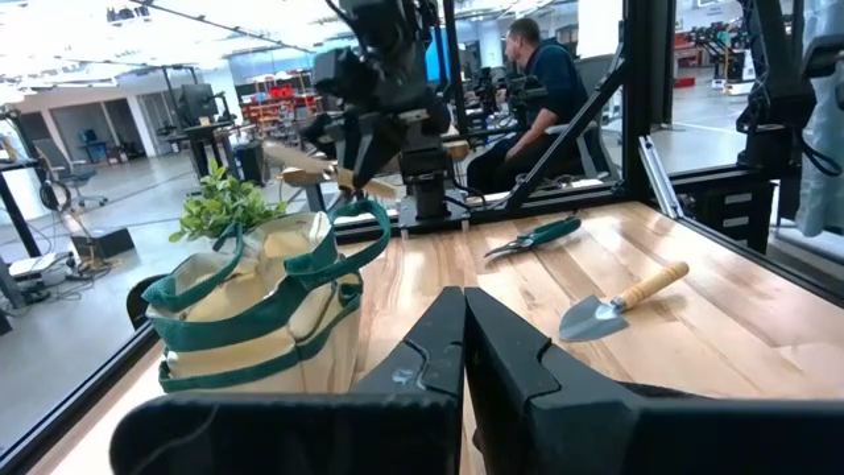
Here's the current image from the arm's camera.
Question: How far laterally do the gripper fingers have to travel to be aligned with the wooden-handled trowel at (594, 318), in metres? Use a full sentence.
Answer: Measured sideways from the fingers, the position of the wooden-handled trowel at (594, 318) is 0.171m to the right.

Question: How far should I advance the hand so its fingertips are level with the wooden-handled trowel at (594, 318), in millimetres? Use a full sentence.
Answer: Counting only the direction the gripper points, the wooden-handled trowel at (594, 318) is ahead of the jaw tips by 308mm.

